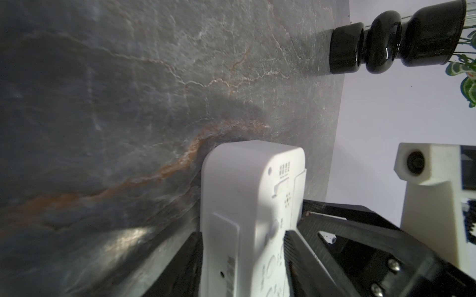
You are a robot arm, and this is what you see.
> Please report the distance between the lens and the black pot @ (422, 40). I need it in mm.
280 mm
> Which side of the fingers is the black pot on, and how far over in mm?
right by 306 mm
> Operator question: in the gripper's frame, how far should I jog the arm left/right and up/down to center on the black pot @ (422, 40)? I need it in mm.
right by 306 mm and up by 111 mm
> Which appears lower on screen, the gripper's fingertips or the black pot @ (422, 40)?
the gripper's fingertips
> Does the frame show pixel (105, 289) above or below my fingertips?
below
